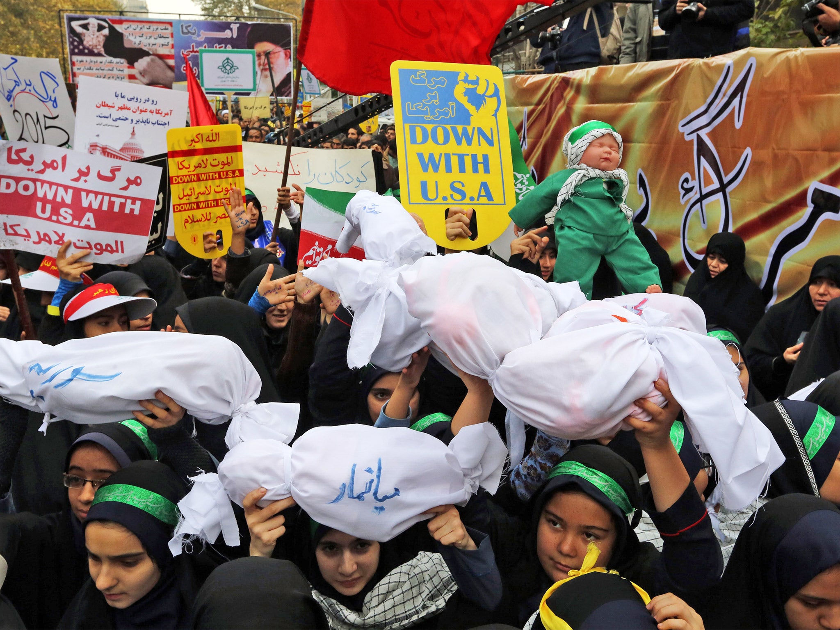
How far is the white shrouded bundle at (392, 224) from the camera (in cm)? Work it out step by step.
Opposite edges: (345, 218), (436, 244)
True size ≈ 29.5 cm
Size in the image = √((436 - 345)² + (244 - 218)²) = 95 px
Focal length ≈ 730 px
Depth = focal length × true size / size in the image = 730 × 29.5 / 95 = 226.7 cm
